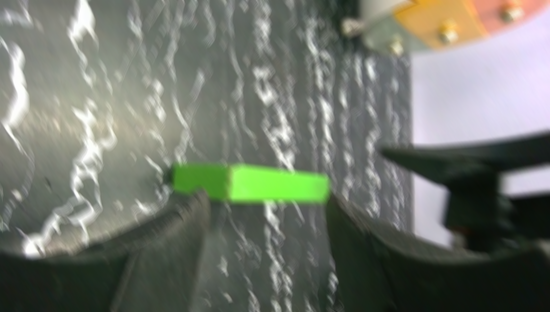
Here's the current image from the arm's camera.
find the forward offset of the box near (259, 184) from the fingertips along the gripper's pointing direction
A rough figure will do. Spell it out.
four centimetres
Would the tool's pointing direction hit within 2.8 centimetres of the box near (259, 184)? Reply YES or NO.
NO
